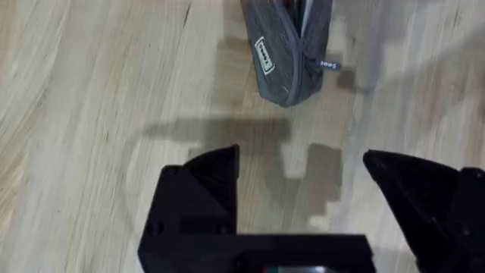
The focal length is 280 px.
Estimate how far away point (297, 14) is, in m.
0.258
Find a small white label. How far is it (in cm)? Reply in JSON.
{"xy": [265, 60], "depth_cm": 30.4}
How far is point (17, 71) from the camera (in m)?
0.332
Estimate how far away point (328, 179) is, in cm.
34.1
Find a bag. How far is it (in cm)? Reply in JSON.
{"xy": [286, 23], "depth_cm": 25.5}
